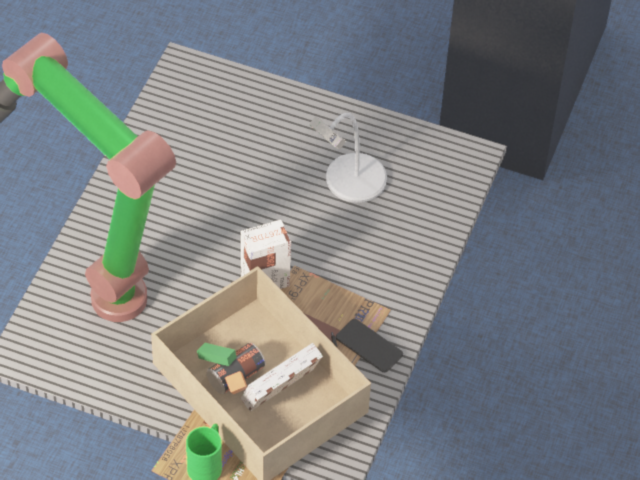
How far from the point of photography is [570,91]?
6.106 meters

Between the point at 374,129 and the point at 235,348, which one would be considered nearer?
the point at 235,348

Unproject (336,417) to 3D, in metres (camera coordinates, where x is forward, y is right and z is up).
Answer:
(4.591, 0.036, -0.388)

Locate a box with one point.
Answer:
(267, 252)

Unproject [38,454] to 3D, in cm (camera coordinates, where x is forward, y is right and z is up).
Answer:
(555.3, -74.4, -56.7)

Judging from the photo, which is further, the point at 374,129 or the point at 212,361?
the point at 374,129

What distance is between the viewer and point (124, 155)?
4.299 meters

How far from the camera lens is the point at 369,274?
4917 mm

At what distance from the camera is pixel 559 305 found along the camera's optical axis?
231.89 inches

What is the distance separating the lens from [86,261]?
16.127ft

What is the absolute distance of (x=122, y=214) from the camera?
4466mm

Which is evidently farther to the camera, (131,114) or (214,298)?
(131,114)

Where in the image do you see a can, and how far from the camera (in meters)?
(242,364), 4.676 meters

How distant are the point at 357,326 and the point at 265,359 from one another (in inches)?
8.99

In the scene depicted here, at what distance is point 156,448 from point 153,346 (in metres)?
0.947

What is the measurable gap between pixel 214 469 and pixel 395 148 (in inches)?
40.66

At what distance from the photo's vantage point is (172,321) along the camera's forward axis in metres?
4.673

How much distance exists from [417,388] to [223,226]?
978mm

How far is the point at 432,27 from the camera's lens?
6.504 meters
